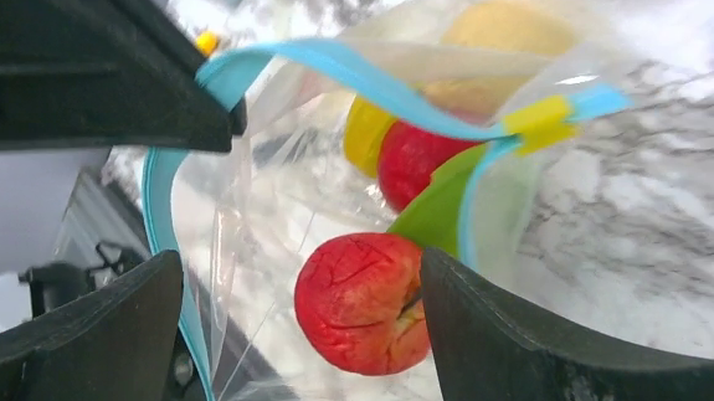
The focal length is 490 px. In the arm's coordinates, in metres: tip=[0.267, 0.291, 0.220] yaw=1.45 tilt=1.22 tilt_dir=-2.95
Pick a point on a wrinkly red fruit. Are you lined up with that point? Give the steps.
Wrinkly red fruit: at (357, 282)
Where the gripper would land if it went straight down: (523, 283)
Gap right in the picture ~ -0.021 m
Gap up in the picture ~ -0.005 m
Picture right, in the arm's axes = (cos(yaw), sin(yaw)) = (cos(1.45), sin(1.45)) = (0.121, 0.993)
Picture up, in the arm's axes = (-sin(yaw), cos(yaw)) = (-0.993, 0.121)
Move = gap right * picture right + gap up * picture up = -0.021 * (0.121, 0.993) + (-0.005) * (-0.993, 0.121) = (0.002, -0.021) m
Goal = tip + move = (0.267, 0.291) + (0.002, -0.021) = (0.269, 0.270) m
Distance to move = sqrt(0.002**2 + (-0.021)**2) = 0.021 m
Lined up (within 0.02 m)? 0.021 >= 0.02, so no
